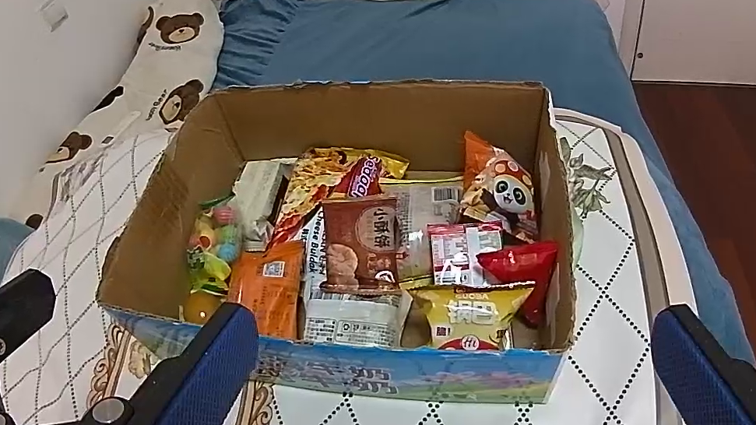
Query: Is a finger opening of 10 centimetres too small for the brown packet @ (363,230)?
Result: nope
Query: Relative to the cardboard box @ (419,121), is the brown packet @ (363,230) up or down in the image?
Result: down
